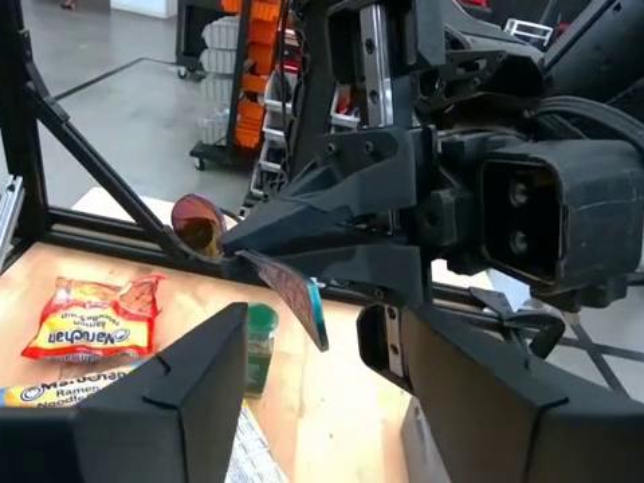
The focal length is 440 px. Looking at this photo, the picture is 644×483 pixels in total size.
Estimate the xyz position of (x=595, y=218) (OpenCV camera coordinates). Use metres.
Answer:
(0.089, -0.008, 0.150)

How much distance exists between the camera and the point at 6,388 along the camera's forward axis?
1.282ft

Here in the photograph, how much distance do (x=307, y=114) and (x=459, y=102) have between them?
27.2 centimetres

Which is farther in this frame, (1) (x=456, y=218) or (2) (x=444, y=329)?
(1) (x=456, y=218)

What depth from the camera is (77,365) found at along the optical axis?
45.6 cm

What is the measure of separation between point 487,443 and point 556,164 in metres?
0.11

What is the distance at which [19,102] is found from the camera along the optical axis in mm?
501

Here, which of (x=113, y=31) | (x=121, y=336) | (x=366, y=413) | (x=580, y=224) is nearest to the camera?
(x=580, y=224)

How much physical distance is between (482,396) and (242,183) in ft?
8.66

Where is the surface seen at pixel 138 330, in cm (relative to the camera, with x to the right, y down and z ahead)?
(-20.8, 10.1, 47.4)

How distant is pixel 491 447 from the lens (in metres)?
0.07

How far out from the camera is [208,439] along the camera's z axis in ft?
0.23

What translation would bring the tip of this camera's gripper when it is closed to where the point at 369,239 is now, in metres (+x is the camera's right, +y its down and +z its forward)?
(0.019, -0.020, 0.074)

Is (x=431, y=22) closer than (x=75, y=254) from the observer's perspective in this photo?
Yes

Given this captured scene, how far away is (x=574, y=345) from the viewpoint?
2.17m

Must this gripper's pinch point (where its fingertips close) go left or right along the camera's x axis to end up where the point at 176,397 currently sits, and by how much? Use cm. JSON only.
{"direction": "left", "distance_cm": 2.1}

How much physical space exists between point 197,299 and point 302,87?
12.46 inches

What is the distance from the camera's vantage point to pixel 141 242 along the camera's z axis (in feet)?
2.11

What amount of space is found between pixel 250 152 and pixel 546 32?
3.31m

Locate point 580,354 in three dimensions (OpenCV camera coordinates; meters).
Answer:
(1.198, 0.530, 2.129)

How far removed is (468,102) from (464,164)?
7.5 cm

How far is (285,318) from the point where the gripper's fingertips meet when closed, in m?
0.51

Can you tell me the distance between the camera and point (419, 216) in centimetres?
18.6

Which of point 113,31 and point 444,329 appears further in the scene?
point 113,31

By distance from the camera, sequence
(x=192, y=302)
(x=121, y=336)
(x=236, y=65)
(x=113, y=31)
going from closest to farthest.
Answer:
(x=121, y=336), (x=192, y=302), (x=236, y=65), (x=113, y=31)

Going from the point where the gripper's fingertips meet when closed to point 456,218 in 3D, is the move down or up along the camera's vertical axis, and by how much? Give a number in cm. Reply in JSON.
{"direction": "up", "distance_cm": 2.9}

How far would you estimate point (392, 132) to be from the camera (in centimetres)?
16.6
